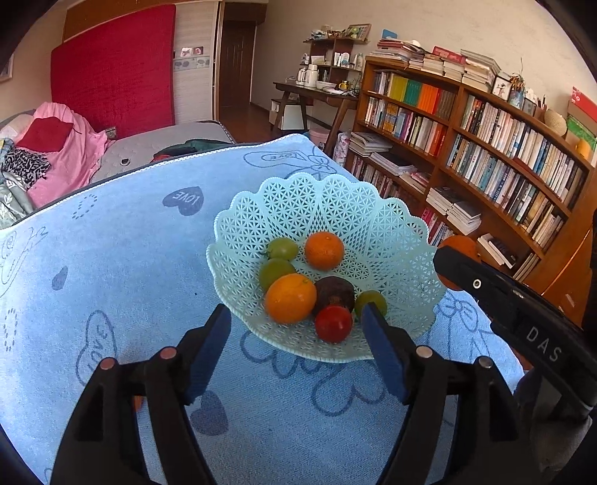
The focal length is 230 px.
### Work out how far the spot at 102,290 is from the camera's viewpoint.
Roughly 182 millimetres.

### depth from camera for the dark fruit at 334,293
Roughly 185 millimetres.

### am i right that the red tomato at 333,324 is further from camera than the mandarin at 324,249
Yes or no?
No.

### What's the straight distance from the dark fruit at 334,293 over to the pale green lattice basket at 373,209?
Roughly 131 millimetres.

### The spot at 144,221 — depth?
Roughly 262 millimetres.

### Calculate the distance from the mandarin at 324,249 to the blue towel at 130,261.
Roughly 218 millimetres.

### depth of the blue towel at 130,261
Roughly 215 millimetres.

